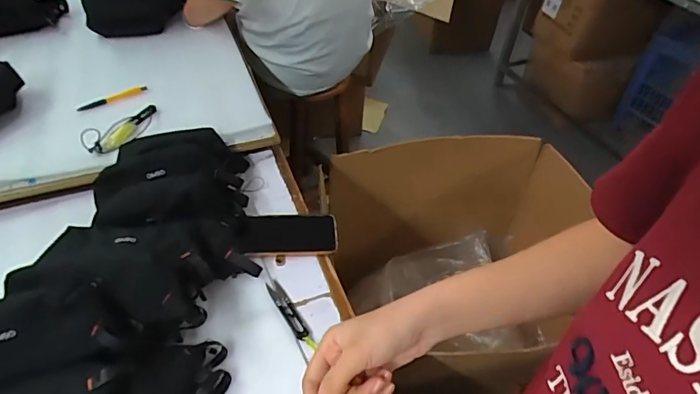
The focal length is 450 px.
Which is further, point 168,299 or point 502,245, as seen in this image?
point 502,245

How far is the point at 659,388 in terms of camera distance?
0.615ft

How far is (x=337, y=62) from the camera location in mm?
1162

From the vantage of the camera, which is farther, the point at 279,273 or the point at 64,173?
the point at 64,173

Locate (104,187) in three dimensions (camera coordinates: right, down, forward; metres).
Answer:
(-0.373, -0.015, 0.685)

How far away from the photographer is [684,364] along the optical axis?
0.182 meters

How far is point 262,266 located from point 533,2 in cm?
243.2

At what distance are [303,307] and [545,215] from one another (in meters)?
0.972

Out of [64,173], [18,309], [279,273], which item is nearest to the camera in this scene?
[18,309]

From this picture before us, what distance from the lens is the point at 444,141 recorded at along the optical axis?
115.4cm

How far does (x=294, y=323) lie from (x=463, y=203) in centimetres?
80.8

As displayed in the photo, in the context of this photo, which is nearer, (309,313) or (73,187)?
(309,313)

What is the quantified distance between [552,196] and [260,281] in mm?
986

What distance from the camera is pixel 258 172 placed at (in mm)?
815

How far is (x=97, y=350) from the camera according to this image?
0.487 m

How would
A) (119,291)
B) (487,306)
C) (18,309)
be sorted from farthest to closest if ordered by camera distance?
(119,291) > (18,309) > (487,306)

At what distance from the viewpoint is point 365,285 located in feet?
4.282

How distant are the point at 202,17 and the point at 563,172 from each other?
1.023 m

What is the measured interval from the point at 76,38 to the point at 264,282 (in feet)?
2.727

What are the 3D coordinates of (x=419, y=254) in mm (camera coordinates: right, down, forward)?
(208, 172, 1346)

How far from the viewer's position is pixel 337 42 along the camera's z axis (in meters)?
1.111

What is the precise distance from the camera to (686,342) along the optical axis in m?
0.184

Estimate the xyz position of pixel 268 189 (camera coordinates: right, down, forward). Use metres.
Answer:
(-0.143, -0.013, 0.792)
